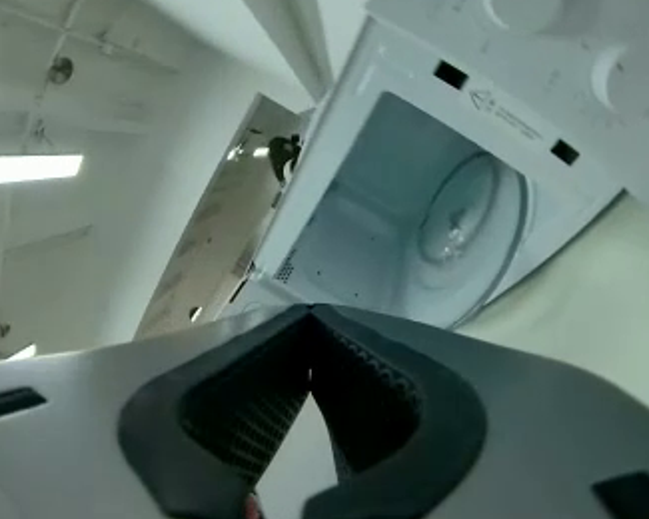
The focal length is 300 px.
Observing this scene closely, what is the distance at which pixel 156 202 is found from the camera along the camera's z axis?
11.311 ft

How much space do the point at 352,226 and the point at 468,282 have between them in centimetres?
25.2

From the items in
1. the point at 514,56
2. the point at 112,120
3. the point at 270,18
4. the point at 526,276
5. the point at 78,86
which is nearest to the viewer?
the point at 514,56

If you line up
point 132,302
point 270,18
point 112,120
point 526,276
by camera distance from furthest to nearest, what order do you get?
point 132,302 → point 112,120 → point 270,18 → point 526,276

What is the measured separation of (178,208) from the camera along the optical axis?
3.474 metres

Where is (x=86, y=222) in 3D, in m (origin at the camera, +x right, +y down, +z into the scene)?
(-3.293, -0.305, 3.549)

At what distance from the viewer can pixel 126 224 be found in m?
3.564

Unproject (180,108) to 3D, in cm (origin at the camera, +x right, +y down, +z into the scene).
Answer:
(-172.7, -168.5, 299.1)

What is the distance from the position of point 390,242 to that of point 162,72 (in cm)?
367.0

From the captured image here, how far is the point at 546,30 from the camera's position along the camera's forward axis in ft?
0.355

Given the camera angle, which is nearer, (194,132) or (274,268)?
(274,268)

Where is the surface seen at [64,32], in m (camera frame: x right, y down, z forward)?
(-1.874, -1.425, 1.271)

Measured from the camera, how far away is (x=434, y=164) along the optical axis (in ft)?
1.499

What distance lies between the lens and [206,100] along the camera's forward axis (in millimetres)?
2959

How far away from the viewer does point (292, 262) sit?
1.417 ft

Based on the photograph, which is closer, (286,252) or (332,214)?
(286,252)

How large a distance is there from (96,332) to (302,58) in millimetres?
5026

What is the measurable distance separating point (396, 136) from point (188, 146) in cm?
341.1

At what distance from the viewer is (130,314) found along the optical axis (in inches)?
160.83

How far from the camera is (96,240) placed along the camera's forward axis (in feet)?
11.965

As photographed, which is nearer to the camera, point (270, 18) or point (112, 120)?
point (270, 18)

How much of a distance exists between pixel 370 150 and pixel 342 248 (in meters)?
0.172

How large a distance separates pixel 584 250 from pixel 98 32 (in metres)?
2.968
